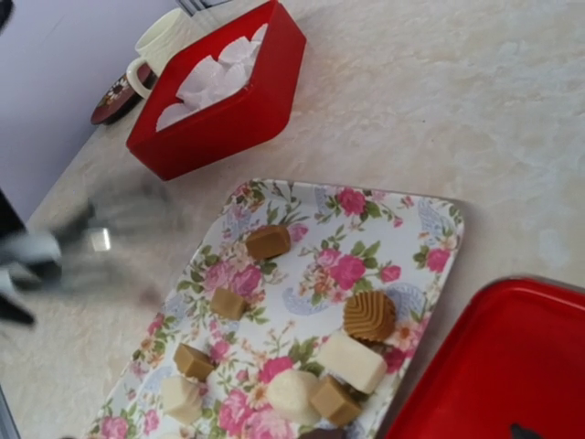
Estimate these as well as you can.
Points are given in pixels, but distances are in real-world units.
A straight line from point x=182, y=216 to point x=119, y=325 would be 0.12 m long.
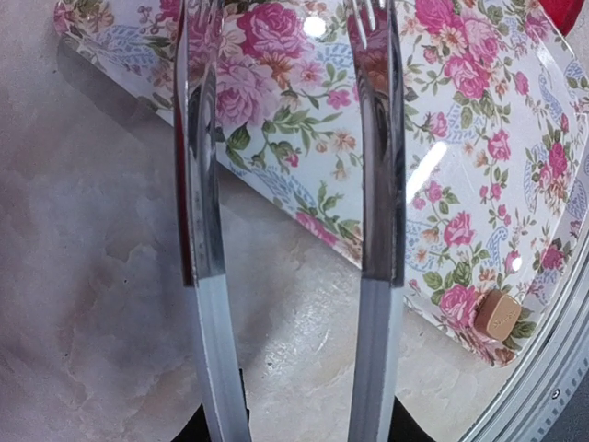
A straight line from point x=469, y=316 to point x=492, y=159 would be 0.08 m long.
